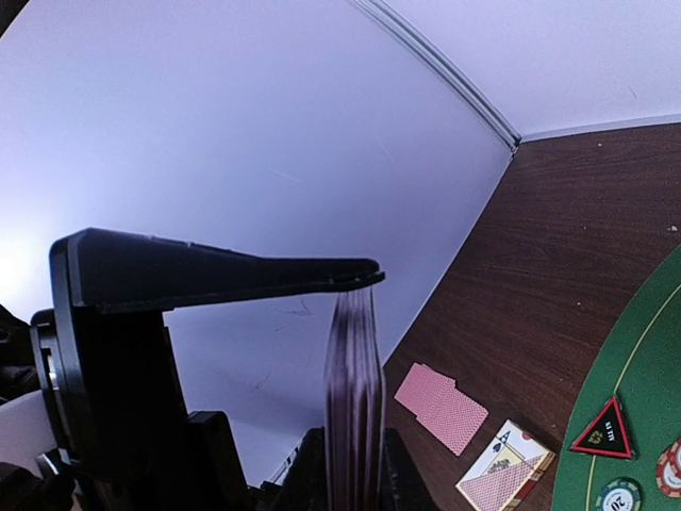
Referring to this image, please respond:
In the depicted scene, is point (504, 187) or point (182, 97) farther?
point (504, 187)

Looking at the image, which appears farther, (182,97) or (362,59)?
(362,59)

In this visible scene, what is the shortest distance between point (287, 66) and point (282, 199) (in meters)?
0.226

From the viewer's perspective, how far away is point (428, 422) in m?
0.431

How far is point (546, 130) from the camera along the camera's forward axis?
0.596 meters

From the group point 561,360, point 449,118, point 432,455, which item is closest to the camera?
point 561,360

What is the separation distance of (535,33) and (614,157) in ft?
0.706

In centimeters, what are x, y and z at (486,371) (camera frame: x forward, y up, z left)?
(41.0, -14.6, -17.5)

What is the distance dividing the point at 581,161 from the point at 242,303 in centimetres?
58.8

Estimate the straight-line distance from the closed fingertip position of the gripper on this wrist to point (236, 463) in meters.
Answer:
0.067

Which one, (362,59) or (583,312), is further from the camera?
(362,59)

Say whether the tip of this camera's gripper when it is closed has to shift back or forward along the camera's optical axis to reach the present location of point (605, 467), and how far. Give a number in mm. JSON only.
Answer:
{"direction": "forward", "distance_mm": 124}

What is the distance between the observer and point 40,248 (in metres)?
0.458

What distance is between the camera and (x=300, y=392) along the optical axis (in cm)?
63.0

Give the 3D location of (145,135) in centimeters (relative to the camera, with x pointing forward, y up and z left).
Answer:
(48.8, 18.5, 31.5)

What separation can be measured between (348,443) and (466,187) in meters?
0.661

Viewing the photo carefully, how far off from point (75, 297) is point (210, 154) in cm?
50.5

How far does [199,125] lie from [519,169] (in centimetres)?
55.0

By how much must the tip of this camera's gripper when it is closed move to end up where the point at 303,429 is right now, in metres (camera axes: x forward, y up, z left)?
(0.553, -0.289, 0.083)

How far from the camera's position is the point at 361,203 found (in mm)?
611

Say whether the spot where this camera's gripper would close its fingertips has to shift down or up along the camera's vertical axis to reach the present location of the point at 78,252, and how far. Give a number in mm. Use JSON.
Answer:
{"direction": "up", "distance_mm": 55}

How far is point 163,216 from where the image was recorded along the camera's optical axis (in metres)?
0.517

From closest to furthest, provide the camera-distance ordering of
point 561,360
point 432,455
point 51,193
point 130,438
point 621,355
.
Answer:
point 130,438 → point 621,355 → point 561,360 → point 432,455 → point 51,193

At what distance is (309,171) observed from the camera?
1.894 ft

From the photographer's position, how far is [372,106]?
1.950ft

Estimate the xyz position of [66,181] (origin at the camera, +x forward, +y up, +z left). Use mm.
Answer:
(457, 116, 453)

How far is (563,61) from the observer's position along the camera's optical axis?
42.7 centimetres
